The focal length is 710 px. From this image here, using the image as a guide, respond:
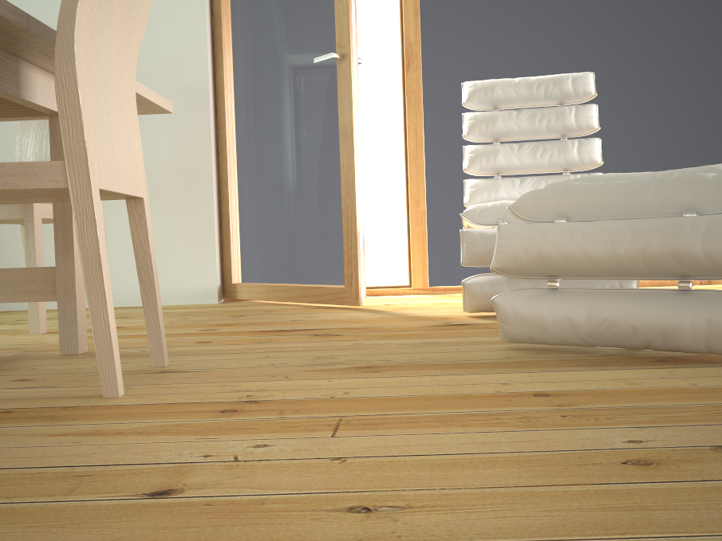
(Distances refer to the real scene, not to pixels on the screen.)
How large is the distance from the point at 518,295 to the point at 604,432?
73cm

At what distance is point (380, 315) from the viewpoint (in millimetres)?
2584

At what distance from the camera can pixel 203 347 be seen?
6.23 ft

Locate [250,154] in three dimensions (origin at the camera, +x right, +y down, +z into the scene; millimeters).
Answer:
(-516, -538, 3271)

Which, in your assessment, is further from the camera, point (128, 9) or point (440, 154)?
point (440, 154)

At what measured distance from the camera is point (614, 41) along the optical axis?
345cm

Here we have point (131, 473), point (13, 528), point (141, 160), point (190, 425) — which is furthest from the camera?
point (141, 160)

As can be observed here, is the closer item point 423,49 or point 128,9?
point 128,9

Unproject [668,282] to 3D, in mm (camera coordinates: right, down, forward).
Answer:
(1499, 58, 3473)

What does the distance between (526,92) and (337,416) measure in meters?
2.32

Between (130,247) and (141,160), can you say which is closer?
(141,160)

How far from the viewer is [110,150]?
1.40 metres

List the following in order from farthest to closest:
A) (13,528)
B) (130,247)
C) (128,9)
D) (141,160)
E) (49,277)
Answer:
(130,247) > (49,277) > (141,160) > (128,9) > (13,528)

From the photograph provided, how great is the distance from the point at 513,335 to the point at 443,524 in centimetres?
105

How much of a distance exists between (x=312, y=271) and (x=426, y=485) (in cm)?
225

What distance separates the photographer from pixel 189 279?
3340 mm

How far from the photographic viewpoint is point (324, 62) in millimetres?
2887

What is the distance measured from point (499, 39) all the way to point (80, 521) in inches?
126

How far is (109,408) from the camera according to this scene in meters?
1.21

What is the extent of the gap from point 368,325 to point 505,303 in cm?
69

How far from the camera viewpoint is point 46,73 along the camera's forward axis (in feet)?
5.66

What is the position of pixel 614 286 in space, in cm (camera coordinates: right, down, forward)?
(82, 5, 230)

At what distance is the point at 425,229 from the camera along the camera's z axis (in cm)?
346
